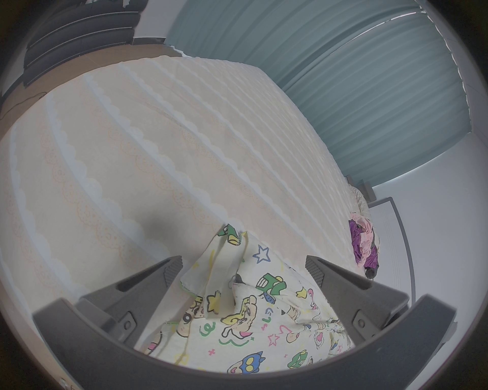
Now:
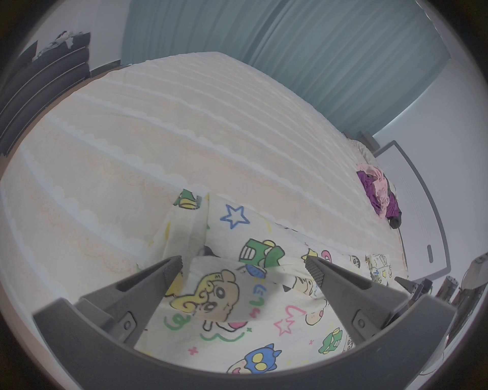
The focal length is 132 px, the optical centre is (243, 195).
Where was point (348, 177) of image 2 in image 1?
[341, 225]
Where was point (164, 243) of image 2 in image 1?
[207, 267]
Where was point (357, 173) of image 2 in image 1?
[349, 222]
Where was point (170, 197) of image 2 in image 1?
[213, 226]
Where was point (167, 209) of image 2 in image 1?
[211, 237]
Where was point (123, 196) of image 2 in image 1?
[173, 216]
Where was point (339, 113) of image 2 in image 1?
[348, 158]
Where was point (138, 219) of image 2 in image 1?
[185, 242]
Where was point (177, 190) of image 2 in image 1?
[219, 221]
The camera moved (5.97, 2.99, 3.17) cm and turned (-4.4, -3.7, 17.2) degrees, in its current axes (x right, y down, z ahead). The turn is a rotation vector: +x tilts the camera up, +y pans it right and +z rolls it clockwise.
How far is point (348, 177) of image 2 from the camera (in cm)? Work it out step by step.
Same point in image 1: (341, 225)
Lens distortion: too large to triangulate
Estimated depth ≈ 43.1 cm
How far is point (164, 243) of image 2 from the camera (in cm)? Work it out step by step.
Same point in image 1: (207, 267)
Lens distortion: too large to triangulate
Estimated depth ≈ 9.6 cm
